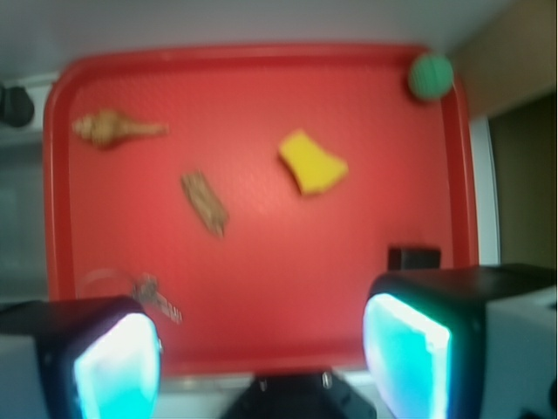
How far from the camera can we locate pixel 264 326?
0.27 m

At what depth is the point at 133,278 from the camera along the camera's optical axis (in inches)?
10.64

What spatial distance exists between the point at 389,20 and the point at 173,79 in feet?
0.68

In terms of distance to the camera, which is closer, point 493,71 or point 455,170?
point 493,71

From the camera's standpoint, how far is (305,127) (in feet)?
0.92

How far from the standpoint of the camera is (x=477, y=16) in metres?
0.22

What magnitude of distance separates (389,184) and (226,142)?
0.17m

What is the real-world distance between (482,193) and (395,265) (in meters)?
0.13

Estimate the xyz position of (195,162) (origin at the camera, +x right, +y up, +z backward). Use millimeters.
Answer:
(-66, 49, -276)

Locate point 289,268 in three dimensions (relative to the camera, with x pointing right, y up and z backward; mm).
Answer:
(23, -52, -277)

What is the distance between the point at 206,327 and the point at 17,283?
20.5cm

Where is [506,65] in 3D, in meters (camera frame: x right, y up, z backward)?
(0.205, 0.126, -0.219)

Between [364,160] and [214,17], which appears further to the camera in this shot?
[364,160]

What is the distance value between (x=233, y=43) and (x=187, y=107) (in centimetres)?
7.6

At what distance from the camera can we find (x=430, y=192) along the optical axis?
0.935 feet

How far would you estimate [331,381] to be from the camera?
0.26 metres

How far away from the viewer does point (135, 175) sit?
0.27 metres

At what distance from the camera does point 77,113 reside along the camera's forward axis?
27.2 centimetres

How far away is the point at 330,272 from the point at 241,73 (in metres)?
0.21

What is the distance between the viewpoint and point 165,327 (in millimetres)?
270
